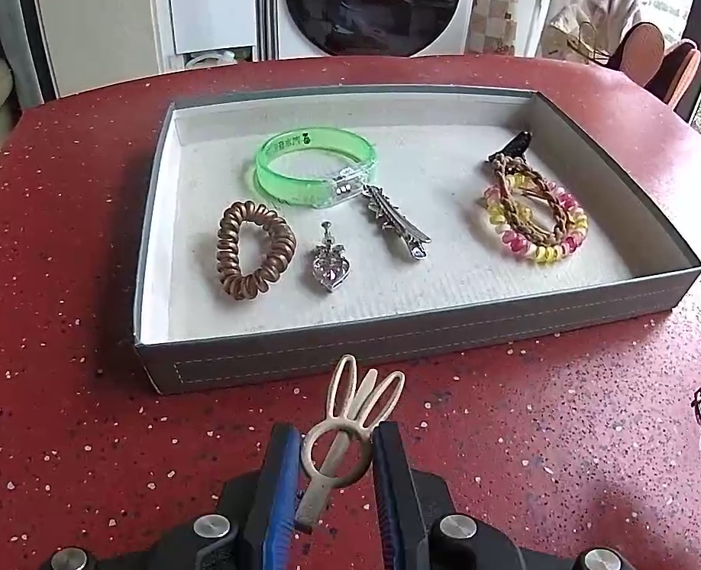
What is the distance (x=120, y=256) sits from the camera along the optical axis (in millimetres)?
239

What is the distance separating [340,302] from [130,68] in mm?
945

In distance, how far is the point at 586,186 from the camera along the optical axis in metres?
0.30

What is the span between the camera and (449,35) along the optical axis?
1.24m

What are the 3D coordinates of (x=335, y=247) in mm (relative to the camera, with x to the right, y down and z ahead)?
(-7, -18, 235)

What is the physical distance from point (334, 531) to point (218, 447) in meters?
0.06

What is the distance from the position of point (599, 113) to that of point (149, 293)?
46.0 cm

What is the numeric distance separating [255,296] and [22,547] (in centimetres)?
15.4

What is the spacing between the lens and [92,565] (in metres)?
0.06

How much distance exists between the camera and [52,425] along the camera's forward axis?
0.17 metres

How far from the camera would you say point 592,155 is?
11.67 inches

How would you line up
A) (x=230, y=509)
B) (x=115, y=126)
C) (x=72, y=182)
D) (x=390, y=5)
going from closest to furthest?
(x=230, y=509)
(x=72, y=182)
(x=115, y=126)
(x=390, y=5)

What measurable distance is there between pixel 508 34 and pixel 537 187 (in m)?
1.33

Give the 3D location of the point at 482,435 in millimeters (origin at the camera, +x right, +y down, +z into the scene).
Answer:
(54, 60, 180)

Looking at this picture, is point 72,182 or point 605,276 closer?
point 605,276

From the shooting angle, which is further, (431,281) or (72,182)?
(72,182)

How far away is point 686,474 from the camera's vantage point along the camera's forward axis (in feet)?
0.54

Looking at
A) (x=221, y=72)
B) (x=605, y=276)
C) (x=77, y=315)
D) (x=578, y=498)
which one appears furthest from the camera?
(x=221, y=72)

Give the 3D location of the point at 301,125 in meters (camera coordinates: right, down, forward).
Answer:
(-0.035, -0.115, 0.325)

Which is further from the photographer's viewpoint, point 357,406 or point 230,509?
point 357,406

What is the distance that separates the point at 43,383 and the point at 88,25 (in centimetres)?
93.0

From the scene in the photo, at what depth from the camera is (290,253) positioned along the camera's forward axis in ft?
0.74

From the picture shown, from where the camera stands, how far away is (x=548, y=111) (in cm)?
33.5
